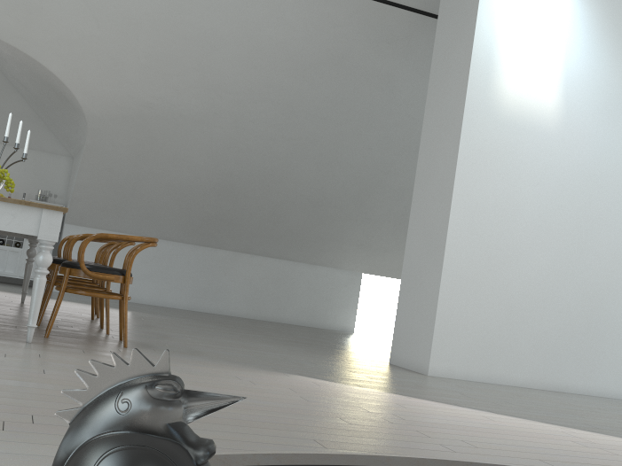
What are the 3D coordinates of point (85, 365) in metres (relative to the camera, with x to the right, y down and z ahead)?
(-1.13, 0.67, 3.94)

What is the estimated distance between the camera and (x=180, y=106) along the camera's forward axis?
890cm

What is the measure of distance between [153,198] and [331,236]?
2561mm

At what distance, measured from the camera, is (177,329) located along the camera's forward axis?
7.21m

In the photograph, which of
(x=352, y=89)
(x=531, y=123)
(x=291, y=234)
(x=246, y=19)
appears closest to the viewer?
(x=531, y=123)

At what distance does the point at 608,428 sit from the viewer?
4.79 metres

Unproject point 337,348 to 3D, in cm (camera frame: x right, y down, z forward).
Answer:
(27, 116, 796)

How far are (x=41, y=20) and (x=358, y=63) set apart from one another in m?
3.35

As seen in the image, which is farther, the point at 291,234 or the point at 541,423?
the point at 291,234

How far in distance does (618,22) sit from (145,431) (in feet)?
22.7

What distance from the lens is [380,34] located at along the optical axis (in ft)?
27.5

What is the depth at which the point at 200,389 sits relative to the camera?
3747 millimetres

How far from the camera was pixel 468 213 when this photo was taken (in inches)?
261

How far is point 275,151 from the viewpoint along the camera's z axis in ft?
31.6

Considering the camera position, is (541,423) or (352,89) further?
(352,89)

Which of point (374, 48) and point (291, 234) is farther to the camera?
point (291, 234)

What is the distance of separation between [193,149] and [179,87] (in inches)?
39.3

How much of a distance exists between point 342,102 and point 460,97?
255 cm

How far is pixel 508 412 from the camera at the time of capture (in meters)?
4.80

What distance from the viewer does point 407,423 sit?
3.70 metres

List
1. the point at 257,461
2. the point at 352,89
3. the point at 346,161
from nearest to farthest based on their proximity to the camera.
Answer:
1. the point at 257,461
2. the point at 352,89
3. the point at 346,161

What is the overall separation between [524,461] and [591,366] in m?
4.18

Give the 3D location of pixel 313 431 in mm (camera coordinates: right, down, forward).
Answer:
(10, 782, 3108)
